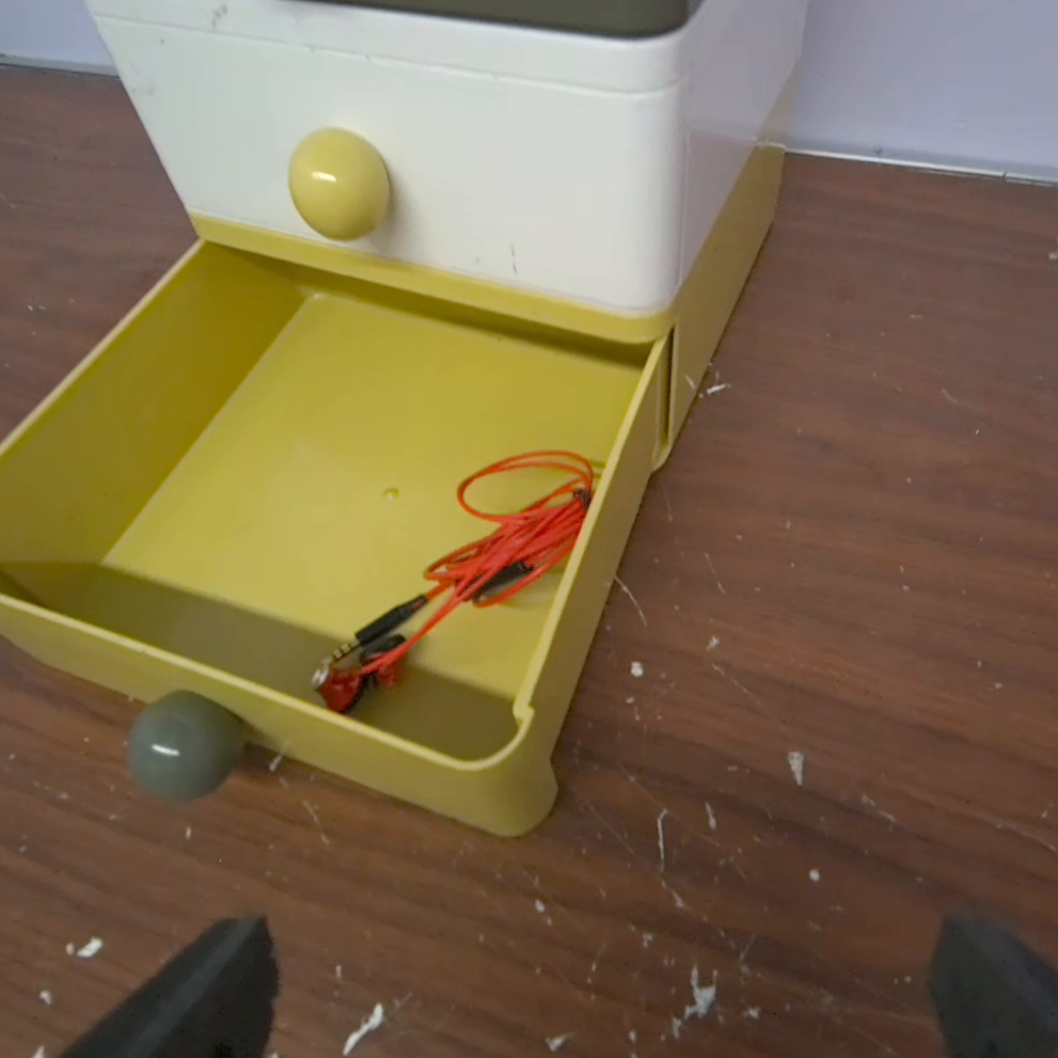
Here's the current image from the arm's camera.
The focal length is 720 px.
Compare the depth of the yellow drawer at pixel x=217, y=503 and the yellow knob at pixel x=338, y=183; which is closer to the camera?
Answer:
The closer one is the yellow knob.
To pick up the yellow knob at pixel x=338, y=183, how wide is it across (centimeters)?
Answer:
I'd say 2.9 centimeters.
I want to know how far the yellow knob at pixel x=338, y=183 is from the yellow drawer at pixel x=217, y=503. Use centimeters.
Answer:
About 13.7 centimeters apart.
